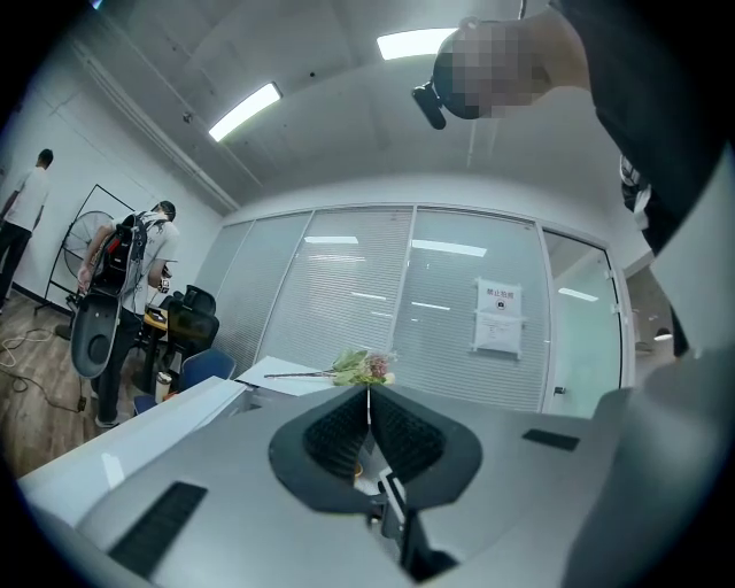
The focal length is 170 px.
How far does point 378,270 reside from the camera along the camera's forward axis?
141.3cm

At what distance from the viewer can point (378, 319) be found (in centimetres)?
127.3

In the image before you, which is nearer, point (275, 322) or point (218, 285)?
point (275, 322)

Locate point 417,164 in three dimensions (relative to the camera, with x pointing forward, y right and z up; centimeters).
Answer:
(175.0, 59.3, 155.5)

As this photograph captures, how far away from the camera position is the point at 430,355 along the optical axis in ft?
3.58

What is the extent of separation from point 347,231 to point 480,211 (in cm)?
126.8

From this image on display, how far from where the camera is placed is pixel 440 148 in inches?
69.27

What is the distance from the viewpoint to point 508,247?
115.9cm

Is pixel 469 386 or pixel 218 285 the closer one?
pixel 469 386

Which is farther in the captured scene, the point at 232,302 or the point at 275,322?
the point at 232,302

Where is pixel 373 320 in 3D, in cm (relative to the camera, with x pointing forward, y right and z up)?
(127.9, 4.5, -19.8)

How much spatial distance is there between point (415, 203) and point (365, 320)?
1195mm

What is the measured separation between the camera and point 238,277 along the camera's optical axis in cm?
201.3

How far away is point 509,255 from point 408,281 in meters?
0.86

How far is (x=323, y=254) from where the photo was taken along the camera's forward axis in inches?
65.08

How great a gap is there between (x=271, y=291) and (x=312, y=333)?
0.74m

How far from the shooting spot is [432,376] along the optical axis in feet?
3.41

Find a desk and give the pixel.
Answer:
[155,323]
